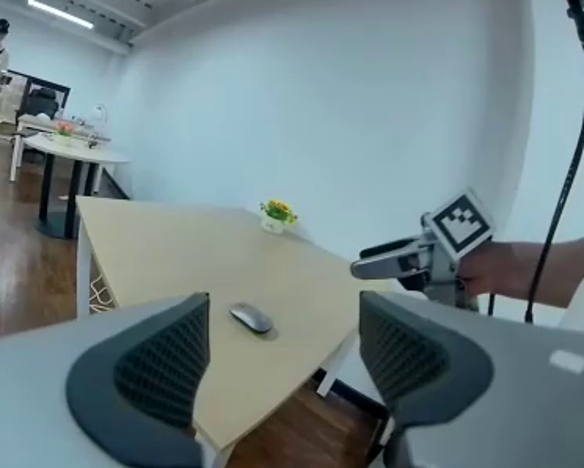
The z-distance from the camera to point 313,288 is 81 centimetres.
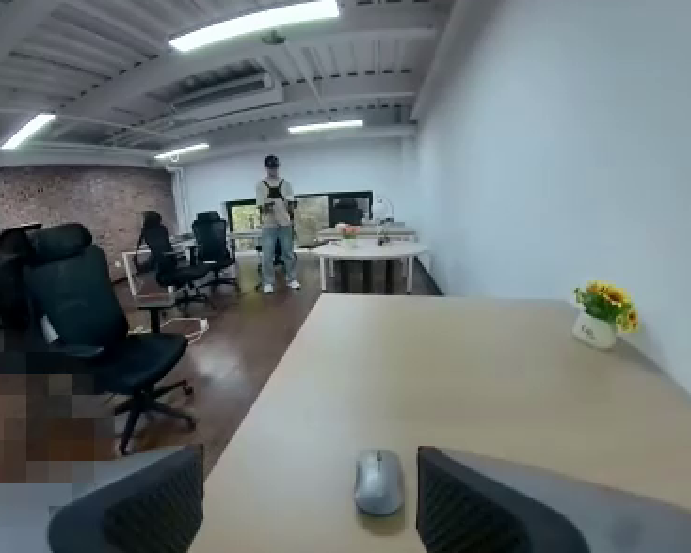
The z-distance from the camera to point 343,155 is 605 centimetres.
